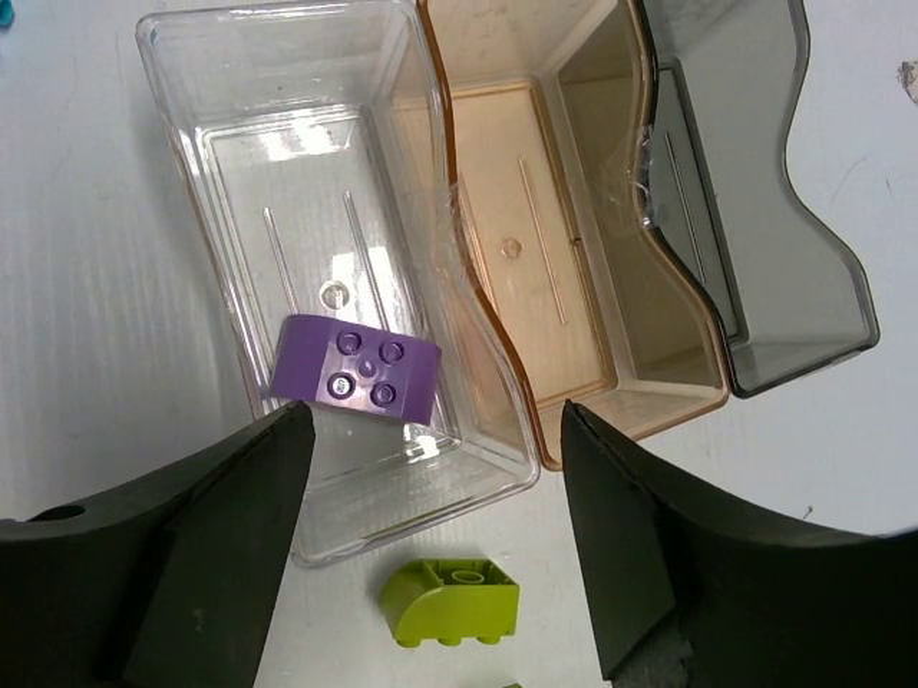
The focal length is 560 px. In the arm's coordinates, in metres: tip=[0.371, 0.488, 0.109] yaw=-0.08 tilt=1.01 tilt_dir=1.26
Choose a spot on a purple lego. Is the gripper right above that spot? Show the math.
Purple lego: pixel (339, 364)
Spot straight below the gripper: (385, 409)
Error right in the picture ≈ -0.016 m
Error up in the picture ≈ 0.016 m
Picture right, in the arm's axes = (cos(yaw), sin(yaw)) = (cos(-0.08), sin(-0.08)) = (0.997, -0.080)
Picture up, in the arm's axes = (-sin(yaw), cos(yaw)) = (0.080, 0.997)
Move = error right * picture right + error up * picture up = -0.016 * (0.997, -0.080) + 0.016 * (0.080, 0.997) = (-0.015, 0.017) m
Target = tip + move = (0.371, 0.488) + (-0.015, 0.017) = (0.356, 0.505) m
Length of the move = sqrt((-0.015)^2 + 0.017^2) = 0.023 m
Lined up (within 0.02 m)? 0.023 >= 0.02, so no
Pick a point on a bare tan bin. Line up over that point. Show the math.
Bare tan bin: pixel (613, 333)
Spot straight below the gripper: (385, 409)
Error right in the picture ≈ 0.113 m
Error up in the picture ≈ 0.035 m
Picture right, in the arm's axes = (cos(yaw), sin(yaw)) = (cos(-0.08), sin(-0.08)) = (0.997, -0.080)
Picture up, in the arm's axes = (-sin(yaw), cos(yaw)) = (0.080, 0.997)
Move = error right * picture right + error up * picture up = 0.113 * (0.997, -0.080) + 0.035 * (0.080, 0.997) = (0.115, 0.026) m
Target = tip + move = (0.371, 0.488) + (0.115, 0.026) = (0.486, 0.514) m
Length of the move = sqrt(0.115^2 + 0.026^2) = 0.118 m
Already lined up (within 0.02 m)? 0.118 >= 0.02, so no
